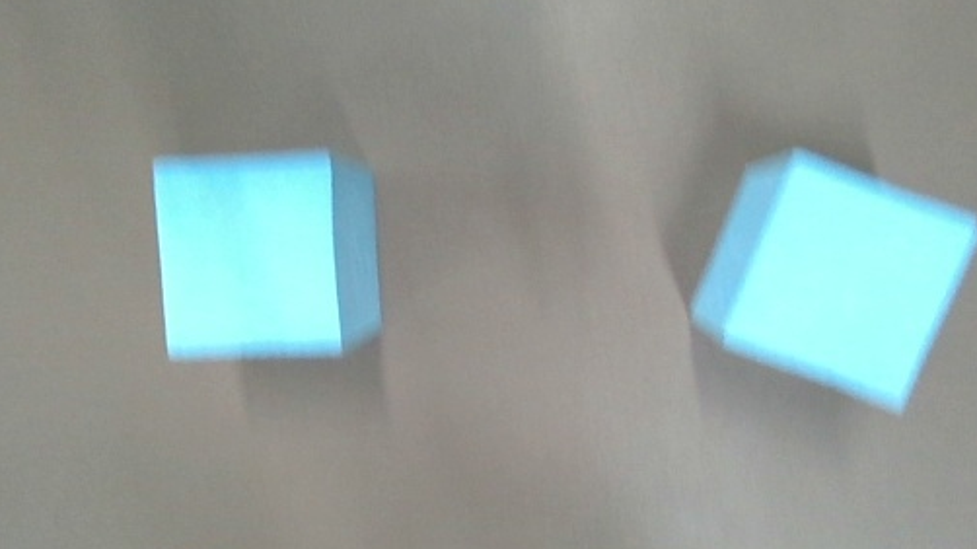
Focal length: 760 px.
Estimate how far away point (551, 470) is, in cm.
30.5
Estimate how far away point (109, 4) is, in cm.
29.6
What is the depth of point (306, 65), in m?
0.293
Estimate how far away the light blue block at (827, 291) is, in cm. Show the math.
Physical span ≈ 6.2 cm
Endpoints: (797, 373), (870, 178)
Span in pixels = √((870 − 797)² + (373 − 178)²) = 208 px
Distance from the camera = focal length × physical span ÷ span in pixels = 760 × 6.2 ÷ 208 = 22.7 cm
